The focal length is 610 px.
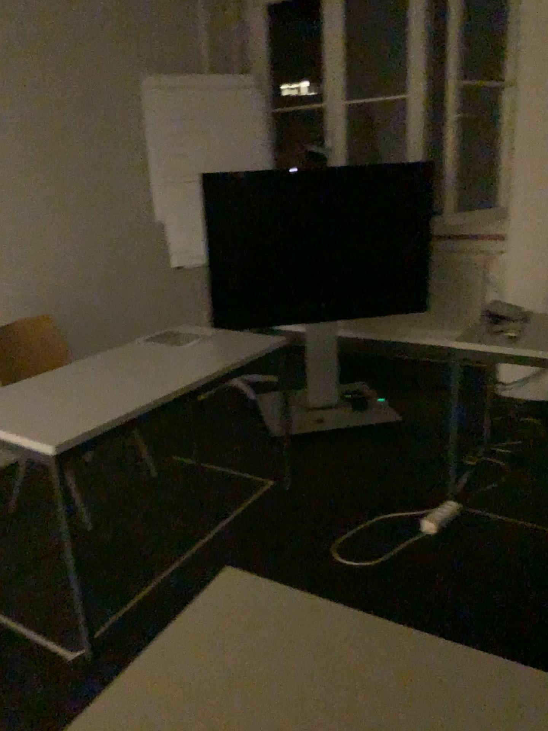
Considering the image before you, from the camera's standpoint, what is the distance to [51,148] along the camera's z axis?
3.22 metres

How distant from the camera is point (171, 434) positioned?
344 centimetres

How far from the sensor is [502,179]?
385 centimetres

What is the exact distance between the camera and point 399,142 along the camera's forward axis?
4059 mm

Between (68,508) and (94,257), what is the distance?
151 cm

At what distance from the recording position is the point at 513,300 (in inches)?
141

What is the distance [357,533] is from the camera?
7.99 ft

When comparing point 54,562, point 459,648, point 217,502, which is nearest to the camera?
point 459,648

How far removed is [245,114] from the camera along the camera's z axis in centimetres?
372

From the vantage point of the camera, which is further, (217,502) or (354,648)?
(217,502)

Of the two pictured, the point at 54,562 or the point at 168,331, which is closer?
the point at 54,562

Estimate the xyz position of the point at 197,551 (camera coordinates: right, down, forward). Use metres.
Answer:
(-0.30, 0.76, 2.41)

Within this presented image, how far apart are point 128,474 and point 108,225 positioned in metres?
1.51

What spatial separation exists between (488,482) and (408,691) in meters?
2.10

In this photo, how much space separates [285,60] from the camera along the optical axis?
451cm

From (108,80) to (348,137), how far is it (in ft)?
5.54

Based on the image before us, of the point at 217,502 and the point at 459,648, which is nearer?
the point at 459,648

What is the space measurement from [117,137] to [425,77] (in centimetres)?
191

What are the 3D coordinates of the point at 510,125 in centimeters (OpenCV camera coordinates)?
(145, -141, 372)

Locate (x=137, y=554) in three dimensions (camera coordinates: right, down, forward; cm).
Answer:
(-53, 77, 241)

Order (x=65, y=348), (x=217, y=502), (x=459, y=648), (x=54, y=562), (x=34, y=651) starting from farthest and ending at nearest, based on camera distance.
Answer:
(x=65, y=348) > (x=217, y=502) > (x=54, y=562) > (x=34, y=651) > (x=459, y=648)

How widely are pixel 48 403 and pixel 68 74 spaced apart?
2129mm

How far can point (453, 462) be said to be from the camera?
2.98m
